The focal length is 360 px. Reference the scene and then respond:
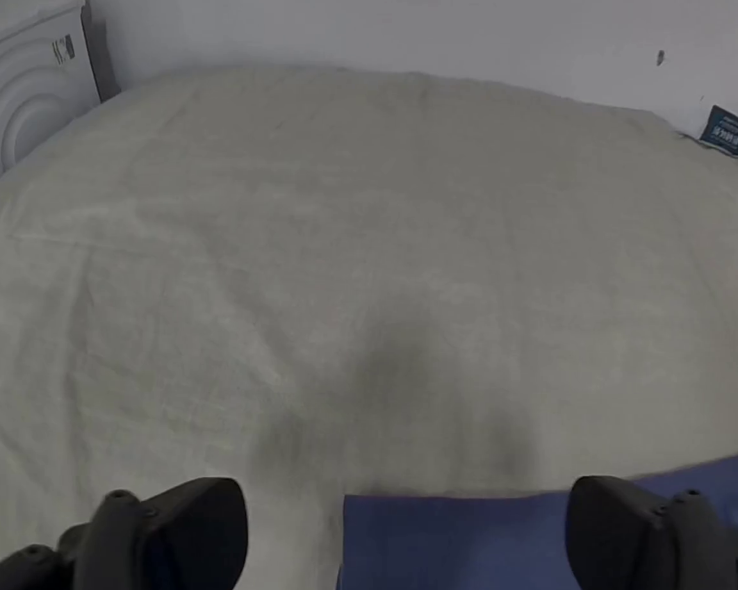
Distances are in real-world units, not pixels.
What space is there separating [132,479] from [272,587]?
3.98 inches

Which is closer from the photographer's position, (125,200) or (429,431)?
(429,431)

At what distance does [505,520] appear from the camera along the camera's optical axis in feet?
0.493

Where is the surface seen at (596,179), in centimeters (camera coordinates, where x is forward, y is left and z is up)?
(38.2, -28.1, 15.0)

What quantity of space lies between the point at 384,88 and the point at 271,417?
61.7cm

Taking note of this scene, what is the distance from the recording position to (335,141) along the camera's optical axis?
42.3 cm

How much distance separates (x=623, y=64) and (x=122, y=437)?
1135 millimetres

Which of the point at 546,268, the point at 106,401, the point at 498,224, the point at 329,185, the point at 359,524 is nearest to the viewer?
the point at 359,524

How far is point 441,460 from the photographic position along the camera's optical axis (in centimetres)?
17.6

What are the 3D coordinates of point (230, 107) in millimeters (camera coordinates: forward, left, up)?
(545, 242, 319)

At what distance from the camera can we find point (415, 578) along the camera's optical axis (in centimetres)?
13.4

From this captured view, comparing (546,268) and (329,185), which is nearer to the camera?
(546,268)

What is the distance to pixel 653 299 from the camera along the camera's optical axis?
0.248 meters

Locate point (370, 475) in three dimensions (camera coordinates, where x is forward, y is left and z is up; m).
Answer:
(0.172, 0.001, -0.092)

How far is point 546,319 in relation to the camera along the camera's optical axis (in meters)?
0.235

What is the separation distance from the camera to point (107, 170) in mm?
410

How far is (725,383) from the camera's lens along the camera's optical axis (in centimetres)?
18.9

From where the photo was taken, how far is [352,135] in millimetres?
436

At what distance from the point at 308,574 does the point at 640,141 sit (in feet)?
2.606

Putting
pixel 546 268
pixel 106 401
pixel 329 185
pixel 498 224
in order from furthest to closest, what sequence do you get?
pixel 329 185 > pixel 498 224 > pixel 546 268 > pixel 106 401

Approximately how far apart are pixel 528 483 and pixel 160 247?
13.10 inches

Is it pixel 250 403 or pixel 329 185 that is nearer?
pixel 250 403

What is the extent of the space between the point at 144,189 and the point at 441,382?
0.382m
